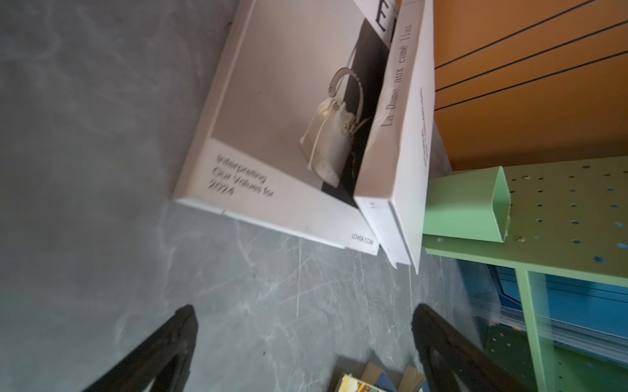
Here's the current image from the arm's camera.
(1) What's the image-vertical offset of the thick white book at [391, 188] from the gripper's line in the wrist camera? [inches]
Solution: Up by 1.1 in.
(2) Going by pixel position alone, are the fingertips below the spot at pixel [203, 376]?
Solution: No.
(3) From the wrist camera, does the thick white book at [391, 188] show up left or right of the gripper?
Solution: Right.
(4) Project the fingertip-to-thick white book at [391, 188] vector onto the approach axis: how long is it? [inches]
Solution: 2.5 in.
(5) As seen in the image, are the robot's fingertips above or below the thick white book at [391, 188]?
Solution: Below.
